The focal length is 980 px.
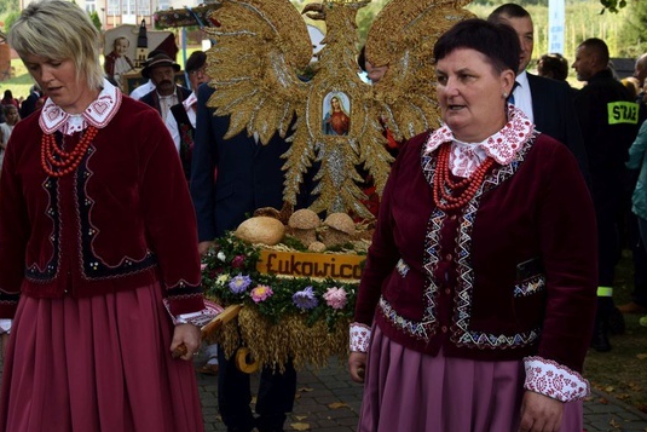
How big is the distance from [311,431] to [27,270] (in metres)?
2.53

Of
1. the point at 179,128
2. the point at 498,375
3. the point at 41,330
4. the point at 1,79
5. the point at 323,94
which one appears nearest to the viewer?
the point at 498,375

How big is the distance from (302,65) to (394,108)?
1.72ft

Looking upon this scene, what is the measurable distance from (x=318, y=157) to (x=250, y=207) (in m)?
0.53

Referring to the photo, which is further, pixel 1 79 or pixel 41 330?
pixel 1 79

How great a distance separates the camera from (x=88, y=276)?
11.9 feet

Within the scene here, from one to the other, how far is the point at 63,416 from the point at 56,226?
2.28ft

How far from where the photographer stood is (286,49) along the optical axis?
499 cm

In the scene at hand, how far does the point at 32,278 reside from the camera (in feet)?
12.2

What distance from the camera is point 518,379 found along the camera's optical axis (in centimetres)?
303

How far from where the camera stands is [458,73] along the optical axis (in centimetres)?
301

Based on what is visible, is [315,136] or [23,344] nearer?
[23,344]

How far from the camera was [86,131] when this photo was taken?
368 cm

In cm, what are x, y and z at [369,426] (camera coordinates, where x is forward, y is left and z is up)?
(329, -15, -70)

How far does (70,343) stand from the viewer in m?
3.63

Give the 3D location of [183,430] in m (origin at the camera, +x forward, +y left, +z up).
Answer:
(3.77, 0.53, -0.81)

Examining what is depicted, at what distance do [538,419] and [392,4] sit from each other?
2.53 m

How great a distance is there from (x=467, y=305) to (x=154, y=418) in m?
1.33

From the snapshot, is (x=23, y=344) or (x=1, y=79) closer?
(x=23, y=344)

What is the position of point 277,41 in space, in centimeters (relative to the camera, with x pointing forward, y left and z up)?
(499, 24, 89)

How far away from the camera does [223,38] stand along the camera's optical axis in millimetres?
4984

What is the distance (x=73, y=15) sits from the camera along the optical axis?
3626 mm

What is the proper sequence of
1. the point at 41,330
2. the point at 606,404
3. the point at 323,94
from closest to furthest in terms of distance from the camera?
1. the point at 41,330
2. the point at 323,94
3. the point at 606,404
